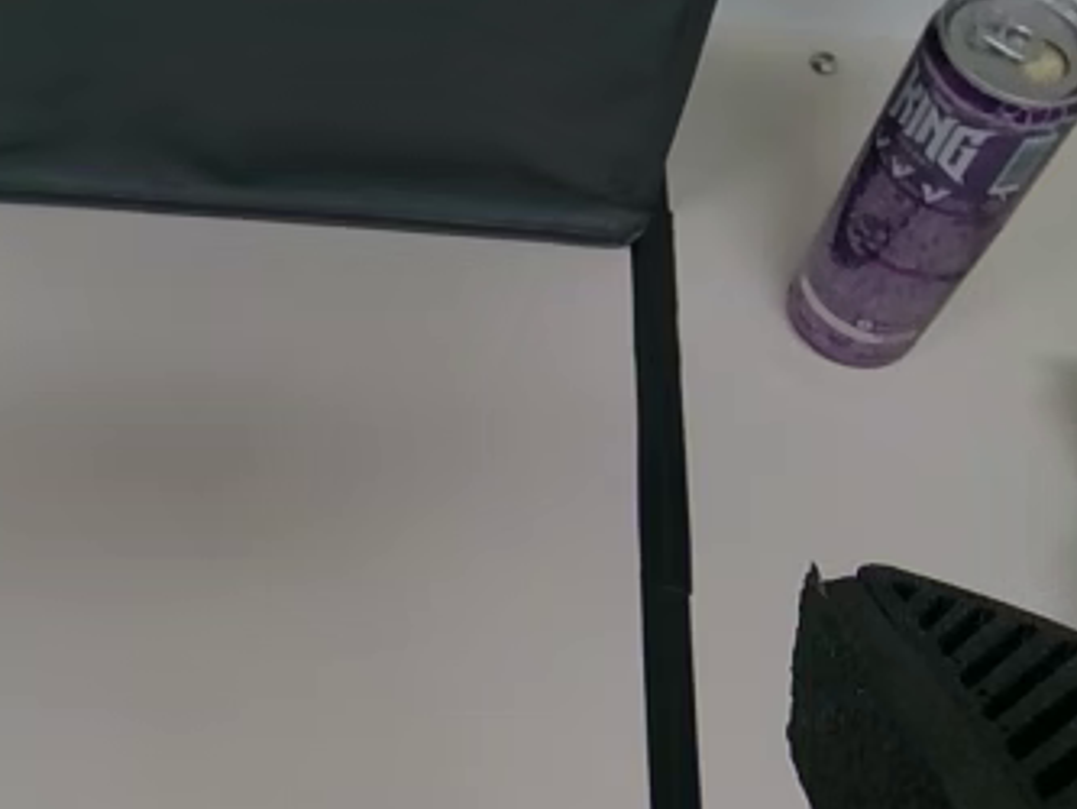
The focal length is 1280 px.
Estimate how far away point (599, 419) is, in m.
0.505
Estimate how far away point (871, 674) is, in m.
0.096
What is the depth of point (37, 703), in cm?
44.1
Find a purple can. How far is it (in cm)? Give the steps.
Position in the image: (1007, 66)
Edges: (873, 127), (1008, 217)
Size in pixels = sqrt((1008 - 873)^2 + (217 - 127)^2) = 162 px
Physical size ≈ 5.4 cm
Depth = focal length * physical size / size in pixels = 1280 * 5.4 / 162 = 42.7 cm
